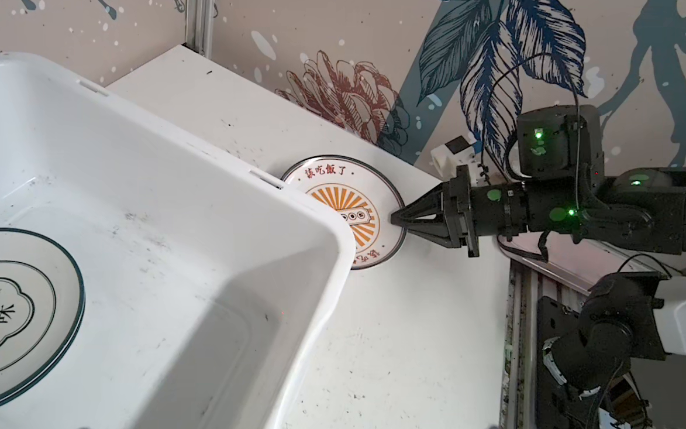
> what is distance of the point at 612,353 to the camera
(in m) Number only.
0.46
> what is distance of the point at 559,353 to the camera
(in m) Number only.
0.53
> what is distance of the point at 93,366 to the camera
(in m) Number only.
0.35
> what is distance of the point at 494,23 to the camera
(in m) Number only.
0.62
